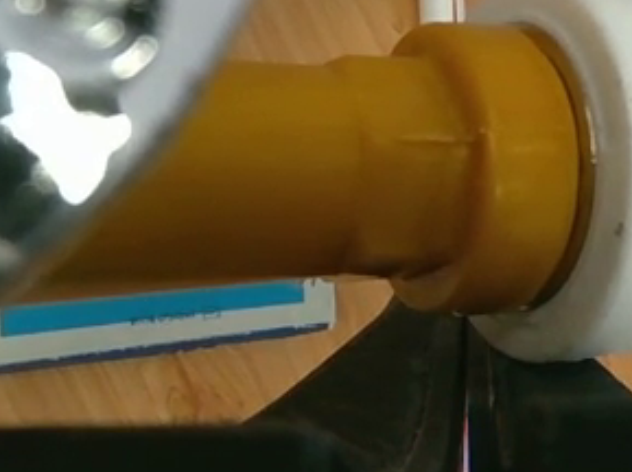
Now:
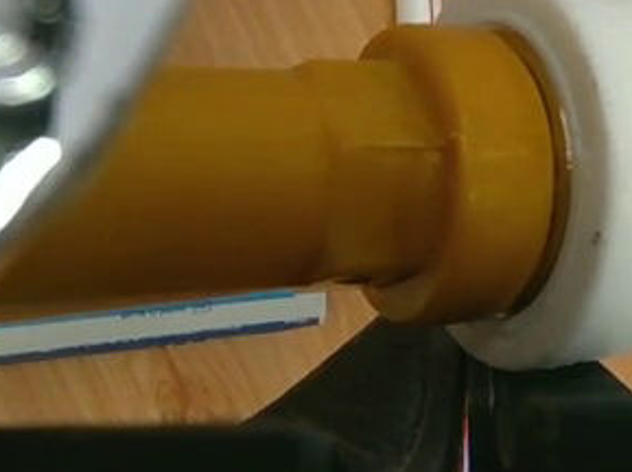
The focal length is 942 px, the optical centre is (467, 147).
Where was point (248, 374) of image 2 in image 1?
[258, 379]
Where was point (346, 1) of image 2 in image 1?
[352, 5]
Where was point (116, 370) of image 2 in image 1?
[127, 376]
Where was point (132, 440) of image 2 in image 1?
on the gripper
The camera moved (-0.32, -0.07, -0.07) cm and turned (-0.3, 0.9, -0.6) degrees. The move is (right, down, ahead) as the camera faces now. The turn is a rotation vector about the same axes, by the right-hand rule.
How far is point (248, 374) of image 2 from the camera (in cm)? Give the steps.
Same point in image 1: (258, 379)
Lens distortion: small
With the camera's turn undone = (258, 379) rotated by (0.3, -0.9, 0.6) degrees = (240, 372)
Shift in x = 240 - 248 = -8 px, too small to triangulate
Depth by eye ≈ 46.3 cm
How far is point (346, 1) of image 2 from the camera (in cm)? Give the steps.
Same point in image 1: (352, 5)
Lens distortion: small
With the camera's turn undone = (352, 5) rotated by (0.3, -0.9, 0.6) degrees = (338, -2)
Shift in x = 338 - 346 = -8 px, too small to triangulate
Depth by eye ≈ 51.2 cm
